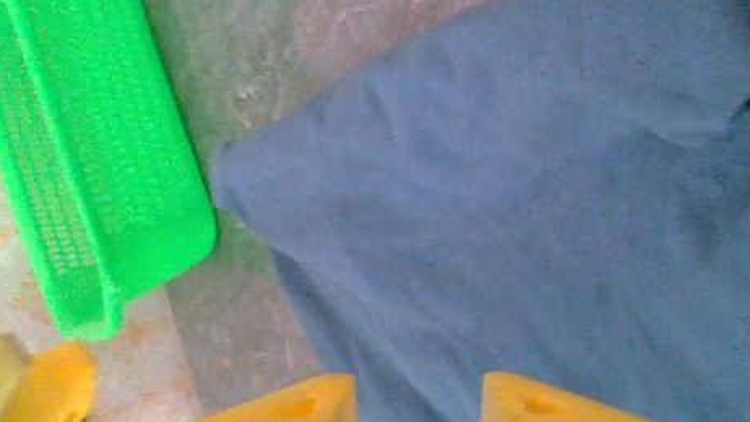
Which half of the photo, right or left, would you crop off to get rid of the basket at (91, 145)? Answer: left
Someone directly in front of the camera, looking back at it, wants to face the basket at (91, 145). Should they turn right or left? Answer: right
